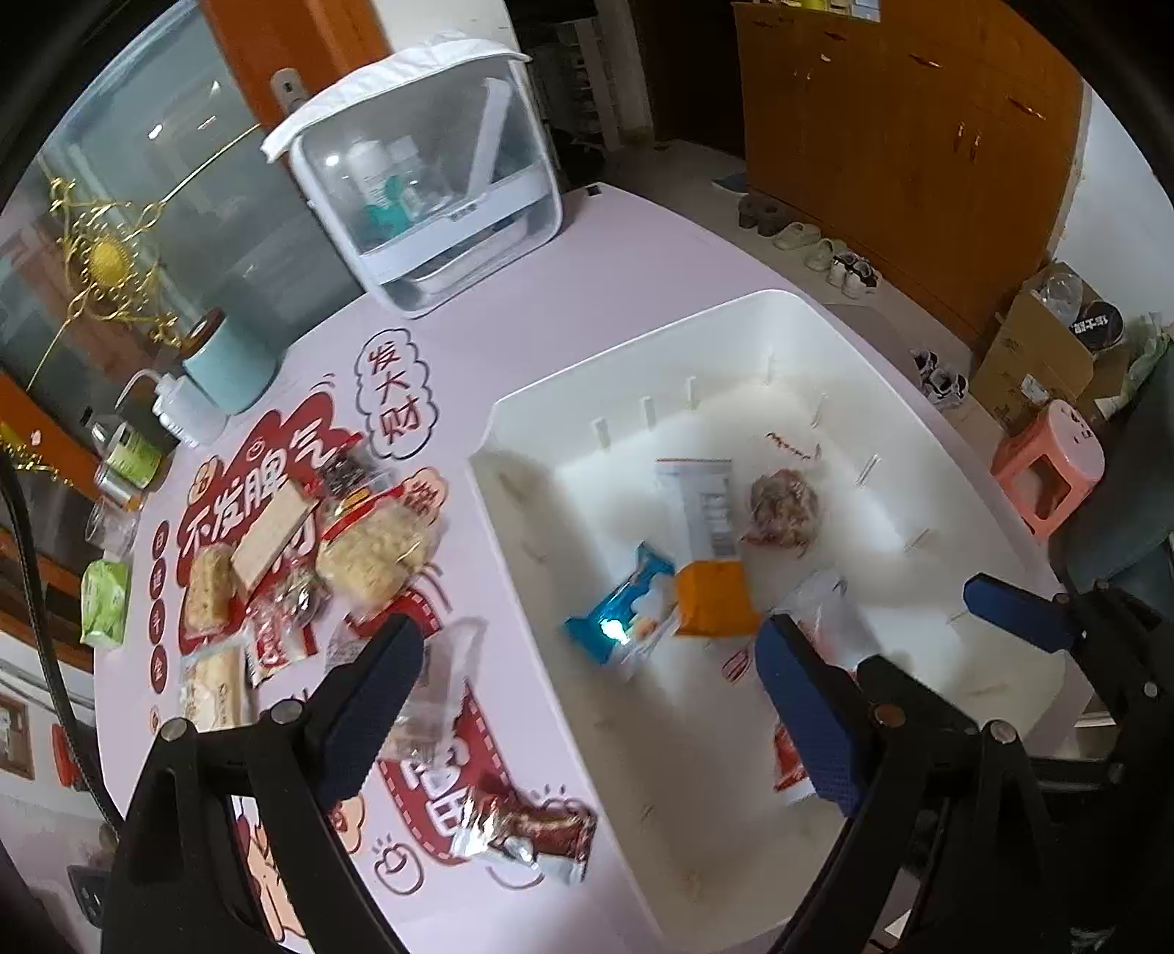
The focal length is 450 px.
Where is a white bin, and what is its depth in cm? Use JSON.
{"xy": [674, 746], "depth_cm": 23.0}
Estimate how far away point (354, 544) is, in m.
0.30
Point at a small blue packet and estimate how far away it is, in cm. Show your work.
Position in the image: (629, 621)
Opposite edges: (589, 655), (674, 568)
Size in pixels = sqrt((674 - 589)^2 + (655 - 568)^2) = 122 px
Actual size: about 7.2 cm
Depth = focal length * actual size / size in pixels = 450 * 7.2 / 122 = 26.6 cm
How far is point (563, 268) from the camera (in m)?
0.47
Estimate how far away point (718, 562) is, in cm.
24.7
